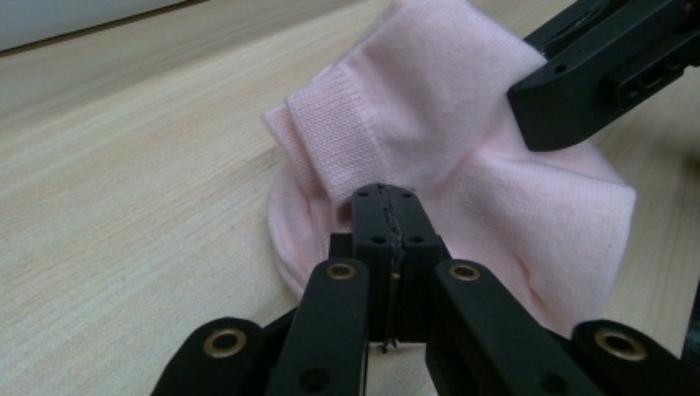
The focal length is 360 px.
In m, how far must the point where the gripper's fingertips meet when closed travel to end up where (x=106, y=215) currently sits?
0.088

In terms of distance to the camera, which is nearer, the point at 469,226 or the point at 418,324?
the point at 418,324

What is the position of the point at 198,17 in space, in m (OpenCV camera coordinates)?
(-0.077, -0.093, 0.183)

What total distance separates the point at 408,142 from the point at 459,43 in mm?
26

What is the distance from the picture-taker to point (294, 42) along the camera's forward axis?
0.184m

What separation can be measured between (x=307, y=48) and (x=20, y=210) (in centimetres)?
13.5

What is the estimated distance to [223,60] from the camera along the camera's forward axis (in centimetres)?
16.7

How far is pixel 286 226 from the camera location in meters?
0.115

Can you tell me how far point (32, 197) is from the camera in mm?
113

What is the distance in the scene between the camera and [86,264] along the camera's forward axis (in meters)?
0.104

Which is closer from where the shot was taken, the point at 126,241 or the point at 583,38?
the point at 583,38

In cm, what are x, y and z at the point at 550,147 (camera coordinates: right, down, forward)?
(5.1, -1.2, 8.9)

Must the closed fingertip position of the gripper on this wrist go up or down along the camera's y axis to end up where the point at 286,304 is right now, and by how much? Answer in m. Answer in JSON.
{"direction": "down", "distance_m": 0.025}

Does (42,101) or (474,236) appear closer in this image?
(474,236)

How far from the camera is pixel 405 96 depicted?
0.273ft

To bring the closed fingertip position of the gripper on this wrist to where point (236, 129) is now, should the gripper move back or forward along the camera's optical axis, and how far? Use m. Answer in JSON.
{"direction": "forward", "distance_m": 0.031}

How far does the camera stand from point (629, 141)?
0.184m

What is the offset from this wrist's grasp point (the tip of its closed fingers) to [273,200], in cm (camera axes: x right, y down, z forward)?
(-3.7, -0.6, 1.3)

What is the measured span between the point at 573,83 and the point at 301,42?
140 mm

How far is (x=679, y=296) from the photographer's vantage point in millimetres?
132

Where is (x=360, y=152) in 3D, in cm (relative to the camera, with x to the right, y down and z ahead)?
(0.3, -1.1, 8.7)

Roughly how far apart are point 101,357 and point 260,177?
0.231ft

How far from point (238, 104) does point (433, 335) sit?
128 millimetres

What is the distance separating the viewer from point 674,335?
0.399 feet

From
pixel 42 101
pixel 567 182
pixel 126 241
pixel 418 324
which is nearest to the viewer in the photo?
pixel 418 324

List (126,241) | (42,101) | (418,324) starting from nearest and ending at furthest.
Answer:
(418,324) < (126,241) < (42,101)

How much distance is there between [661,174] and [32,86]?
280 mm
